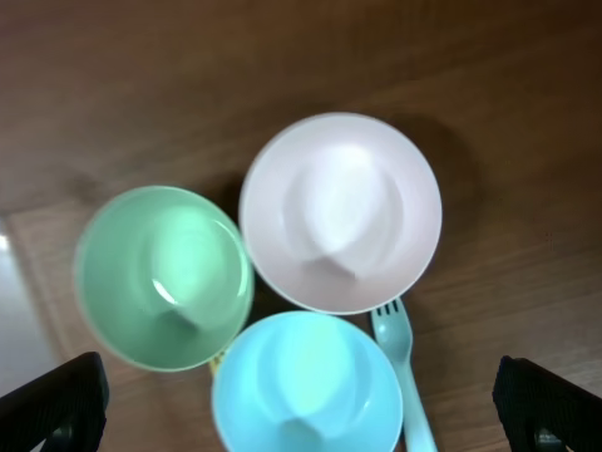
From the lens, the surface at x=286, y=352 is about 30.0 centimeters away.
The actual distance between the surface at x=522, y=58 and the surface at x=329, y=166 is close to 14.9 centimeters.
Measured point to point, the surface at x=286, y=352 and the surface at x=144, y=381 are 11.5 centimeters apart.
